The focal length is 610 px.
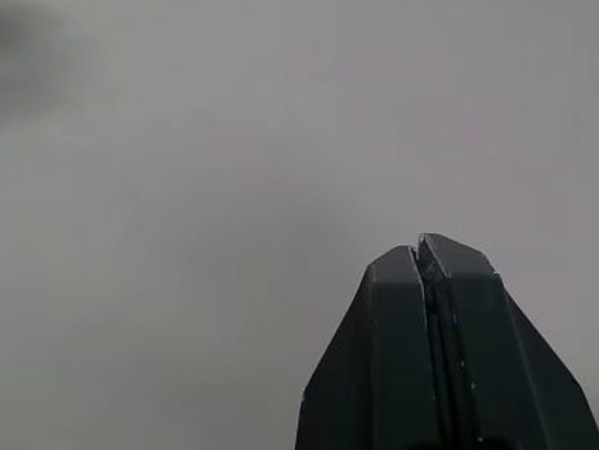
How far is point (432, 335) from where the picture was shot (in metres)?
0.069

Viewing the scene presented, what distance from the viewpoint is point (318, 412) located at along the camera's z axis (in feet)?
0.208

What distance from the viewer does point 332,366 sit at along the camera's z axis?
0.069 m

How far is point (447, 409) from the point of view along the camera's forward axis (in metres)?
0.062
